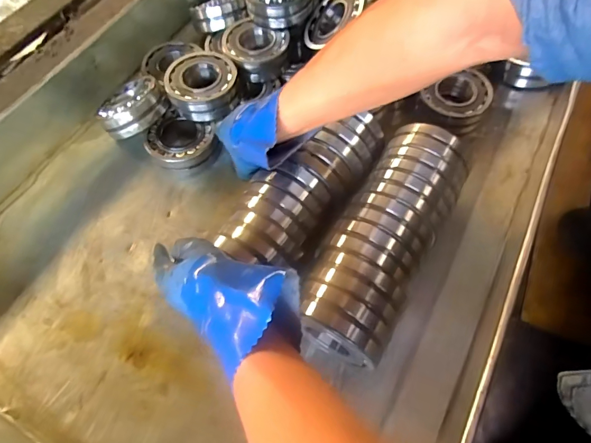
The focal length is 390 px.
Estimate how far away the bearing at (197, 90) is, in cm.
64.4
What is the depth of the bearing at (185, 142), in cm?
63.9
